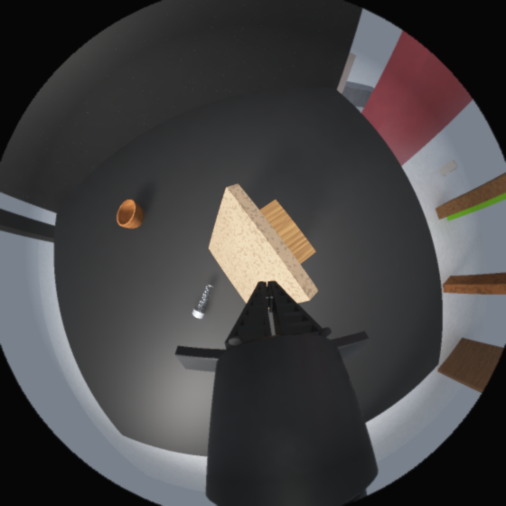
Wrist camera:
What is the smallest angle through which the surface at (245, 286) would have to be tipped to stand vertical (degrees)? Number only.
28
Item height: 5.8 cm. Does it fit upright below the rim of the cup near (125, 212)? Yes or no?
no
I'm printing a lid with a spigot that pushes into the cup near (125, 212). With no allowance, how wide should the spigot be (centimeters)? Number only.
5.5
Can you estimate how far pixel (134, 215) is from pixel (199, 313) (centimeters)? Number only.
23.9
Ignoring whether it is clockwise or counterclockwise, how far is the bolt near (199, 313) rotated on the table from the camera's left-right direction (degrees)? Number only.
66
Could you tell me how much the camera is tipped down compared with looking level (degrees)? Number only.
83
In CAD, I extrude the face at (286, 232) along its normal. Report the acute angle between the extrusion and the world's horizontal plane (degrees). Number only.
90
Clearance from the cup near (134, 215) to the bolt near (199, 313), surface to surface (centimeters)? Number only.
21.1
